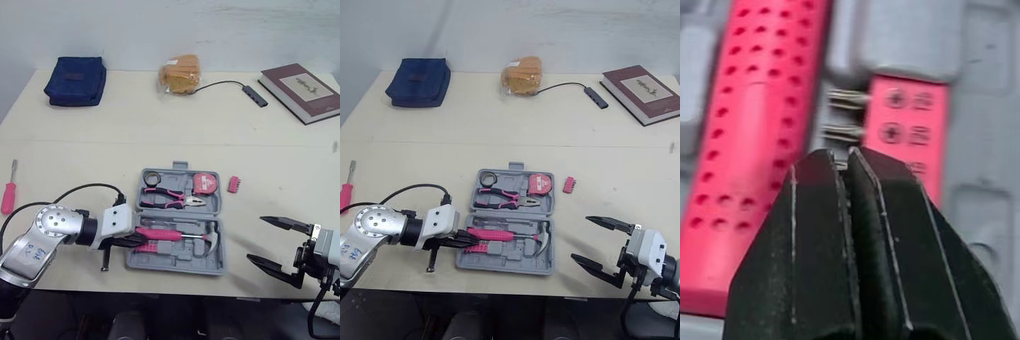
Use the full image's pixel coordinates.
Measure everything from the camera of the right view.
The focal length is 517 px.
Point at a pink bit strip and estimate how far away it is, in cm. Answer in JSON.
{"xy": [908, 125], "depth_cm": 10.9}
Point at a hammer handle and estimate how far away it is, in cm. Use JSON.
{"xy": [761, 90], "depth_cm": 10.8}
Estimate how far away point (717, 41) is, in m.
0.12
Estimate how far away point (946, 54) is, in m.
0.11
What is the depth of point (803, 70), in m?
0.11
